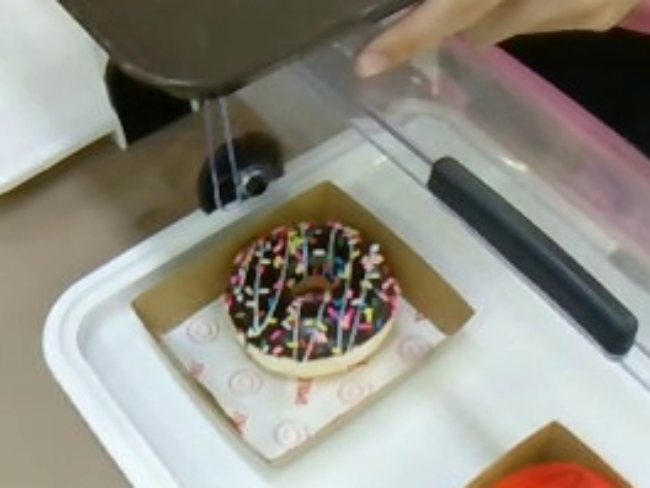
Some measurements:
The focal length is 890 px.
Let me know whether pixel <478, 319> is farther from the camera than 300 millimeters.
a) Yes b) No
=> a
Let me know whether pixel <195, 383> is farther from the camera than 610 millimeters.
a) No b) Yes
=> a
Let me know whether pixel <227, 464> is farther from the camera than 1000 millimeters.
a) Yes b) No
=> b
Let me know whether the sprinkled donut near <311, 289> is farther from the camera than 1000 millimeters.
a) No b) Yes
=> a
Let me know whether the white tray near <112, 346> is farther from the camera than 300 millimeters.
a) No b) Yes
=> b
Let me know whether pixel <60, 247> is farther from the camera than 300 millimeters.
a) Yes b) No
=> a
